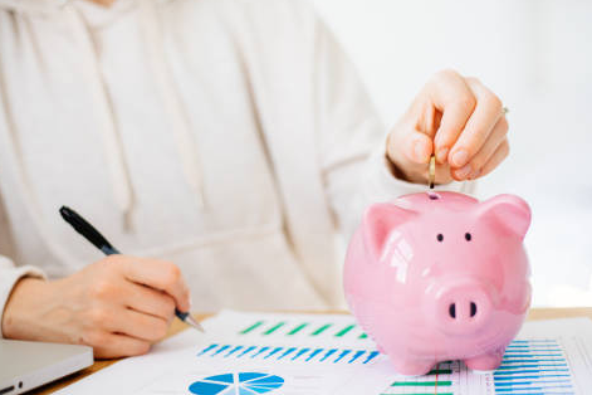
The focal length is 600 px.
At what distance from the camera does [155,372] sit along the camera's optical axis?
1.87 feet

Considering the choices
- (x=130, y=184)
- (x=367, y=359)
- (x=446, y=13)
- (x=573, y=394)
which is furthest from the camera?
(x=446, y=13)

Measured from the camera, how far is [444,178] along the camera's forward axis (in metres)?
0.68

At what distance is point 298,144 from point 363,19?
1.35 m

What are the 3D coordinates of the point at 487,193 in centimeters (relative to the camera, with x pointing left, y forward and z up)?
(-75, 235, 2)

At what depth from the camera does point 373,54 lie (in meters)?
2.26

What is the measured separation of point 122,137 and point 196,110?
13cm

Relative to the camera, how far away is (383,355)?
57 centimetres

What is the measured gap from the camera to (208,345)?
652 millimetres

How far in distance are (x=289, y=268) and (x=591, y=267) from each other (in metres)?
1.63

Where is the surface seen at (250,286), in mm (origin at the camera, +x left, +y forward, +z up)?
(80, 1055, -156)

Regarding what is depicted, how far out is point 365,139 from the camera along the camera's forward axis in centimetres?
101

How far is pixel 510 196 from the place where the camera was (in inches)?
18.9

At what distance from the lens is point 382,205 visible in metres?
0.49

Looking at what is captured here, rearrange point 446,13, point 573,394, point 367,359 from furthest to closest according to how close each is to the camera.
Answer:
point 446,13
point 367,359
point 573,394

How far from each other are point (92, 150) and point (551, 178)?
81.9 inches

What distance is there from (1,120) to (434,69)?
165 cm

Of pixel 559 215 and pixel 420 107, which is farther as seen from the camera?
pixel 559 215

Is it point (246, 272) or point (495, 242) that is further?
point (246, 272)

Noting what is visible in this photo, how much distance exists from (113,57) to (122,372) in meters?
0.61

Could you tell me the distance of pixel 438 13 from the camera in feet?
7.44

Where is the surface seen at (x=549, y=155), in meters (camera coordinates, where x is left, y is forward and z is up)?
(-1.08, 2.53, 0.18)

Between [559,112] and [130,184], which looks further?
[559,112]
